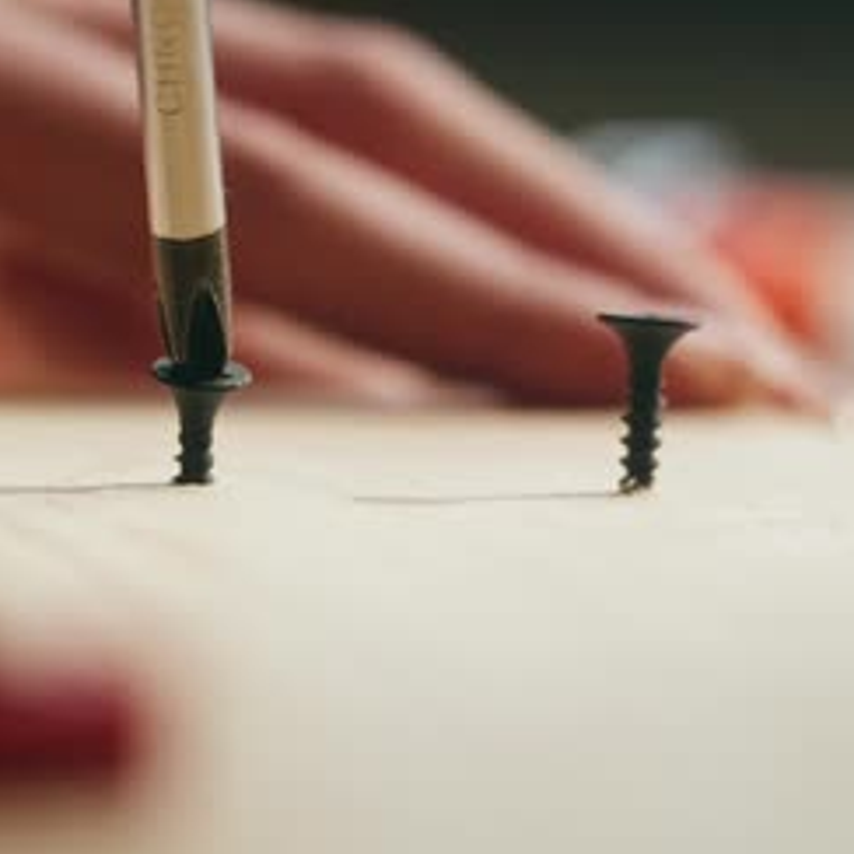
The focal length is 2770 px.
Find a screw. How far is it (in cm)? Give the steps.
Location: (642, 390)
Endpoints: (635, 491), (649, 316)
Size in pixels = √((649 − 635)² + (491 − 316)²) = 176 px
True size ≈ 1.4 cm
Depth = focal length × true size / size in pixels = 2770 × 1.4 / 176 = 22.0 cm
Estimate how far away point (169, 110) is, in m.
0.20
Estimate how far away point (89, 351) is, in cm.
27.4
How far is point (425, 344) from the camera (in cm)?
26.2
